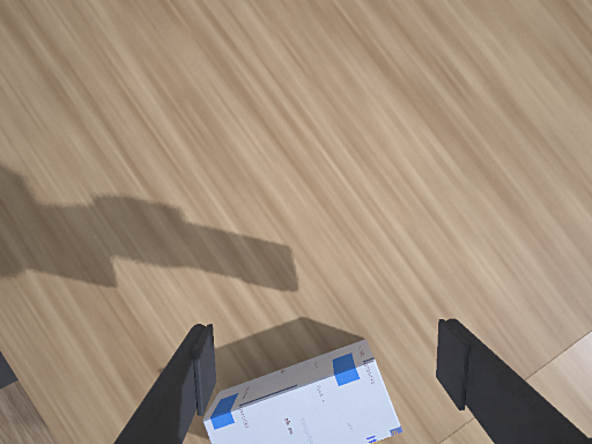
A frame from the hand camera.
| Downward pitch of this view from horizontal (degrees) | 86 |
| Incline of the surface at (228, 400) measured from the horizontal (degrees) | 90 |
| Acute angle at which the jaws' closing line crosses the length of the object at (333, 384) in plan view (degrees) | 20 |
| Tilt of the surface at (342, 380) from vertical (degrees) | 90 |
